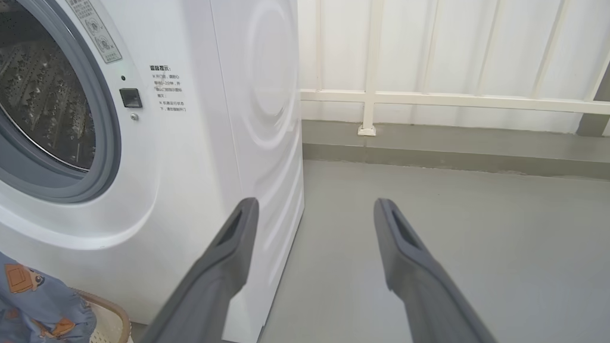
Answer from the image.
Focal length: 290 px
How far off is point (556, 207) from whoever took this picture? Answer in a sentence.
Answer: Measured from the camera, point (556, 207) is 83.7 cm away.
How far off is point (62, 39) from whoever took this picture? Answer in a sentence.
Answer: Measured from the camera, point (62, 39) is 29.3 cm away.
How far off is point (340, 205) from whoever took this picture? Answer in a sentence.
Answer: Measured from the camera, point (340, 205) is 89.5 cm away.
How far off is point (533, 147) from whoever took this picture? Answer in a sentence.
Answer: Measured from the camera, point (533, 147) is 104.7 cm away.
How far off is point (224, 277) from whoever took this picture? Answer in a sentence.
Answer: Measured from the camera, point (224, 277) is 7.6 cm away.
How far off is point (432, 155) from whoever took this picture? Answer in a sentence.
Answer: Measured from the camera, point (432, 155) is 106.0 cm away.
